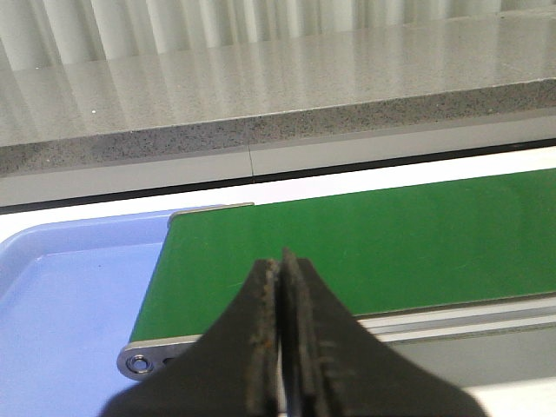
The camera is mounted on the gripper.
### For point (48,395) and the blue tray @ (70,287), whose distance to the camera is larger?
blue tray @ (70,287)

### For the belt @ (365,244) and point (169,137), whose distance to the camera is larger?
point (169,137)

### For point (9,166) and point (65,40), whose distance to the camera is larger?
point (65,40)

### Give me the range from the camera to point (317,142). I need it in cm. Leave out the unit.
56.5

### Next, the distance between the blue tray @ (70,287) and the belt @ (365,244). I need it in cm. Leave out the unit.
29.4

### What's the camera depth reading for point (108,162) (cm)? Leave out the unit.
56.5

